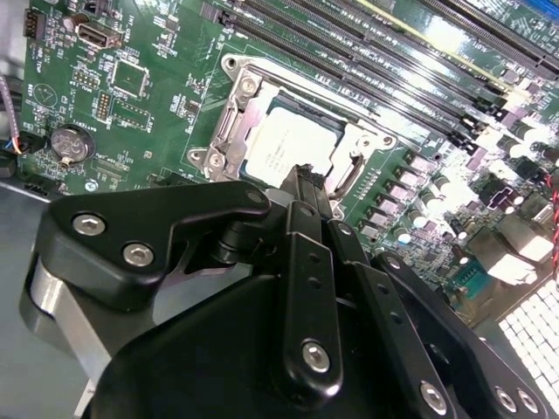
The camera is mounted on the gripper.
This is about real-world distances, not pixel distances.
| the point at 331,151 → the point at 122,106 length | 11.6 centimeters. |
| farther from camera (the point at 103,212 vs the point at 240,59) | The point at 240,59. |
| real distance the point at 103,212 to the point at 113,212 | 0.2 centimeters. |
